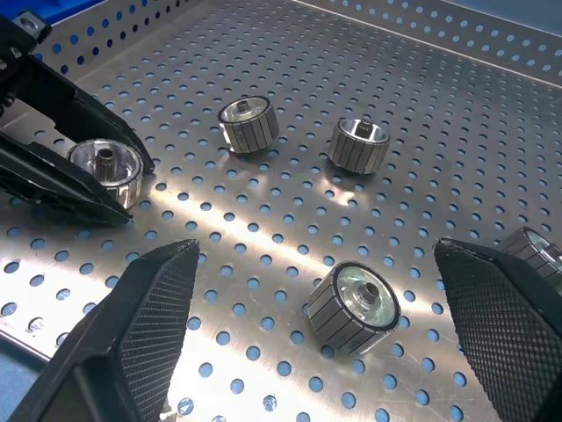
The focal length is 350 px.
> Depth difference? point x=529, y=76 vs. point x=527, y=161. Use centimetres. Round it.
9 centimeters
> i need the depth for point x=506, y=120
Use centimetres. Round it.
31 centimeters
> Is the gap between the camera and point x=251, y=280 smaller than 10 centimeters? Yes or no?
no
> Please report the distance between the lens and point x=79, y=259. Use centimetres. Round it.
17 centimeters
